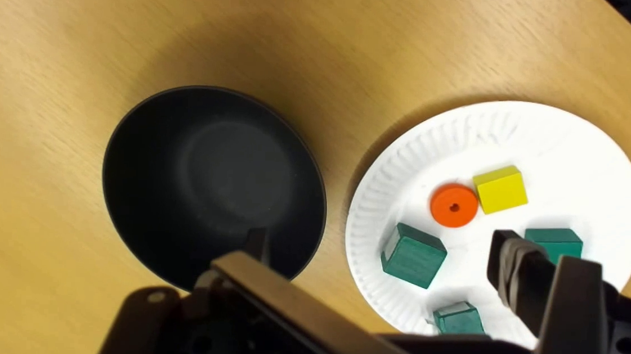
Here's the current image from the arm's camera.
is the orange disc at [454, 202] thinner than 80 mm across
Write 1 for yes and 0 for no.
1

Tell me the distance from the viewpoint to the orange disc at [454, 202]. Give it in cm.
33.5 cm

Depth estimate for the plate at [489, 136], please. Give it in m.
0.317 m

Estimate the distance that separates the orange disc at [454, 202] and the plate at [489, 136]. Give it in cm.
5.8 cm

